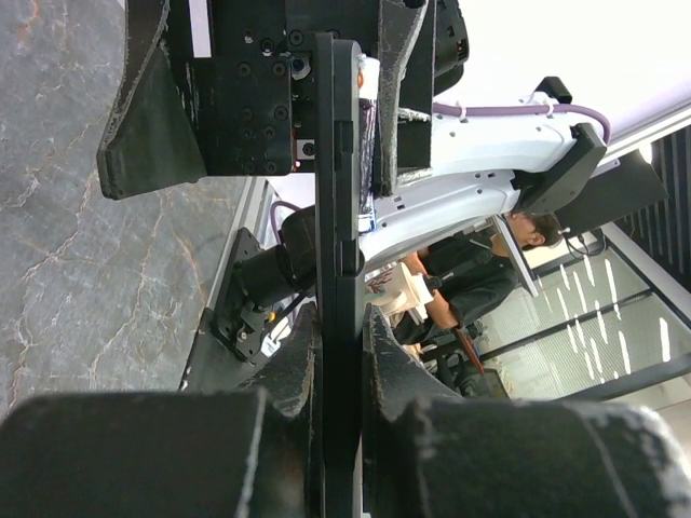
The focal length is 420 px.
The photo places the spot at pixel (604, 178) at a depth of 0.906m.
The photo places the remote control at pixel (336, 194) at a depth of 0.101m.
The photo places the spot at pixel (240, 242) at a depth of 0.545m.
The photo places the spot at pixel (651, 303) at a depth of 3.792m.
The photo places the spot at pixel (253, 251) at a depth of 0.570m.
